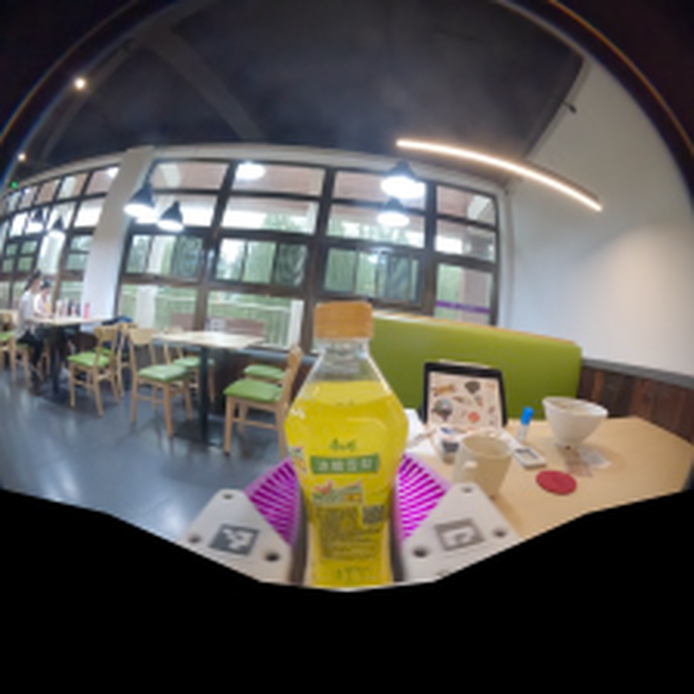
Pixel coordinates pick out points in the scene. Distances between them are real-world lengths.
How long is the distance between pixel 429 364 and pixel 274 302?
2.69 metres

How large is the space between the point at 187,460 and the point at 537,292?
10.946ft

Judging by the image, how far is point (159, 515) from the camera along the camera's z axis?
2.910ft

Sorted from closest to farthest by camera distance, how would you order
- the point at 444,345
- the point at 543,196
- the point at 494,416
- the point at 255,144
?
the point at 494,416 < the point at 444,345 < the point at 543,196 < the point at 255,144

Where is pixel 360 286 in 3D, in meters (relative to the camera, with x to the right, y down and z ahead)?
(0.145, -0.698, 3.156)

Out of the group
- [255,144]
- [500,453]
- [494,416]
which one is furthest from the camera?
[255,144]

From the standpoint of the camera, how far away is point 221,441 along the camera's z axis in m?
1.93

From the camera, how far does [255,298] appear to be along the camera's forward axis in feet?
10.20

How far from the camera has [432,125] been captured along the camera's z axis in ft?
6.71

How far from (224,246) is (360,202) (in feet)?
5.89

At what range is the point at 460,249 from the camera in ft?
10.17

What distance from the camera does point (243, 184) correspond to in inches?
113.56

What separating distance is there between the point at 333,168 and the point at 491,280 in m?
2.53

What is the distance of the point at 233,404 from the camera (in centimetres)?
178.3

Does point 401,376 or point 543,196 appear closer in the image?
point 401,376

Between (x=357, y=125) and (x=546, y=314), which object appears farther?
(x=357, y=125)

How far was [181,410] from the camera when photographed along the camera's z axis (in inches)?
90.34

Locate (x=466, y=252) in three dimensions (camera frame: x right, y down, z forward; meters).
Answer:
(1.511, -1.195, 3.104)

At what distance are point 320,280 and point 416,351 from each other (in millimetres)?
2114

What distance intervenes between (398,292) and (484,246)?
1397mm

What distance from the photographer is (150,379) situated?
1.66m

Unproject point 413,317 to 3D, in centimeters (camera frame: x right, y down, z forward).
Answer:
(32.9, -14.2, 134.3)

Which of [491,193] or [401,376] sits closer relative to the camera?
[401,376]
